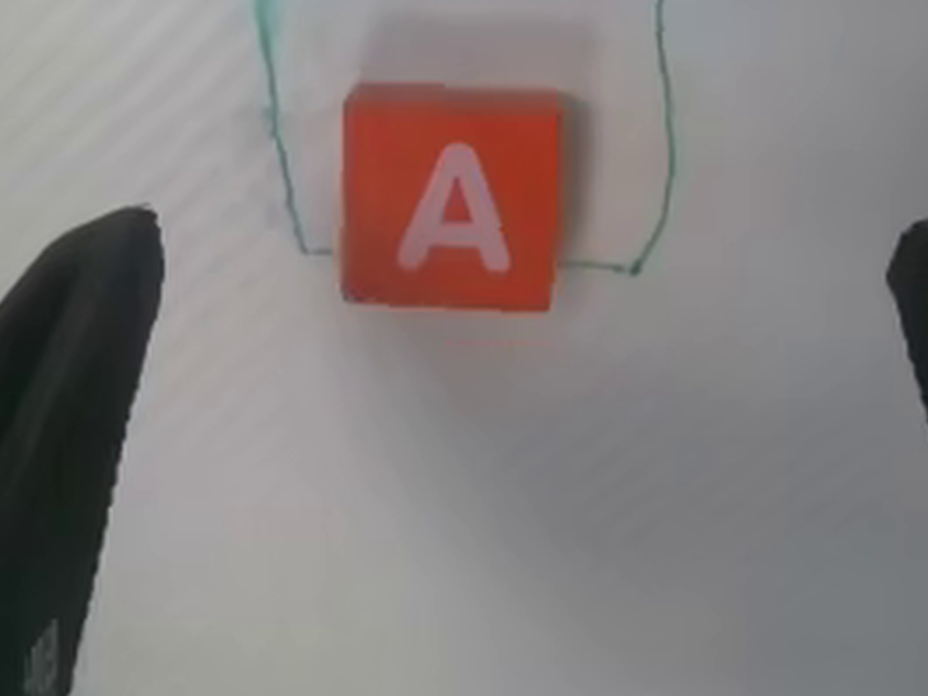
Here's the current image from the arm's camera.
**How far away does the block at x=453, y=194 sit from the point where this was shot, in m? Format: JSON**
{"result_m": 0.156}

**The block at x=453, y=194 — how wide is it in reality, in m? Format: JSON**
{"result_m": 0.030}

